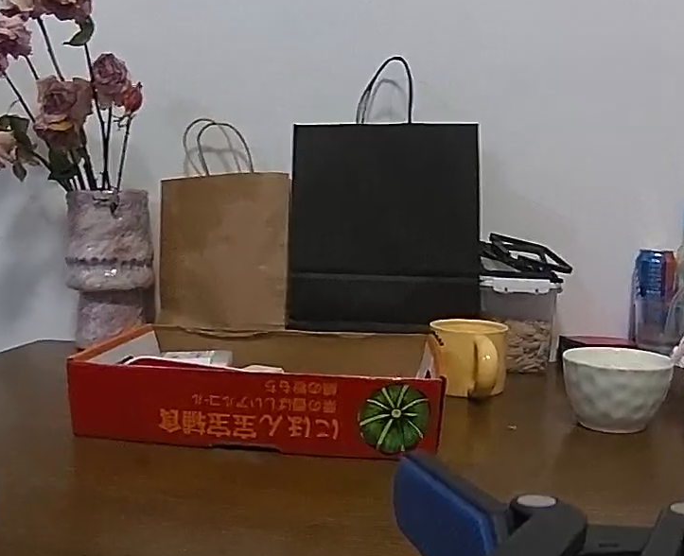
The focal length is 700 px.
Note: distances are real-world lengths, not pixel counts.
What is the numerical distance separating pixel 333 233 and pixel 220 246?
177mm

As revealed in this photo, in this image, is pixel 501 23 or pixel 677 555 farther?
pixel 501 23

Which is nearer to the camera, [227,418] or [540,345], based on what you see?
[227,418]

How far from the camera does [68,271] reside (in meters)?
0.98

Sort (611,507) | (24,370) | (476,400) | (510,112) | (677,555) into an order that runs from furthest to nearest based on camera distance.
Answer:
(510,112) → (24,370) → (476,400) → (611,507) → (677,555)

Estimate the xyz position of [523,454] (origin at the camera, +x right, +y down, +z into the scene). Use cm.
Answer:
(16.3, 15.1, 59.1)

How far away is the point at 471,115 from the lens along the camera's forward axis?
3.317ft

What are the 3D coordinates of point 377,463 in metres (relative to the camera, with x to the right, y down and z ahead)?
(0.032, 0.151, 0.563)

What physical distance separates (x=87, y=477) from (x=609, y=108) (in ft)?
2.86

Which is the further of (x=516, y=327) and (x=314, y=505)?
(x=516, y=327)

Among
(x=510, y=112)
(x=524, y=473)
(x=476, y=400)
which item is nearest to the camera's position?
(x=524, y=473)

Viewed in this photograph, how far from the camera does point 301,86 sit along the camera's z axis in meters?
1.04

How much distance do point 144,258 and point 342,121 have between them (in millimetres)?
359

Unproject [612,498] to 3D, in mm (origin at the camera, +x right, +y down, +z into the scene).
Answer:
(209, 160, 484)

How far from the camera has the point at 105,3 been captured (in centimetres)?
106.4

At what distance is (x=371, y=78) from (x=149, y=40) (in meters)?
0.36

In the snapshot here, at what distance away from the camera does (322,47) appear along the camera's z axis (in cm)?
102.8

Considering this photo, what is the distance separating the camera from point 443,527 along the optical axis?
0.11 metres

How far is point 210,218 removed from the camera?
40.02 inches

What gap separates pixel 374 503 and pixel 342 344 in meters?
0.33

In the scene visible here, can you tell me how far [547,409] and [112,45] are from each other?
859mm

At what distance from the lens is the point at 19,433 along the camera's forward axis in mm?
588

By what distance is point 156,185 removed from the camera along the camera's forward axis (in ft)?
3.53
